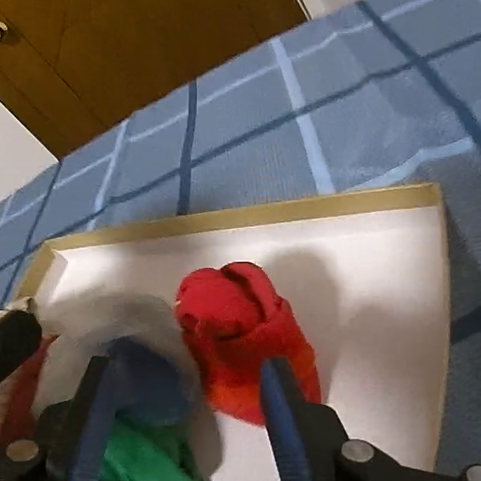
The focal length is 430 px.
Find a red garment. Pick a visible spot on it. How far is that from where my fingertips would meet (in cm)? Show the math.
Where the fingertips would meet: pixel (189, 375), depth ≈ 12.9 cm
Red garment: pixel (236, 322), depth ≈ 15.5 cm
Forward = object depth − fingertip depth = 15.5 − 12.9 = 2.6 cm
Right of the fingertips ≈ 1.7 cm
Down from the fingertips ≈ -1.2 cm
Distance = √(forward² + right² + down²) = √(2.6² + 1.7² + (-1.2)²) = 3.3 cm
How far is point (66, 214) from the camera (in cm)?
42.7
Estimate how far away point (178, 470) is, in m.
0.16
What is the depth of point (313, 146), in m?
0.27
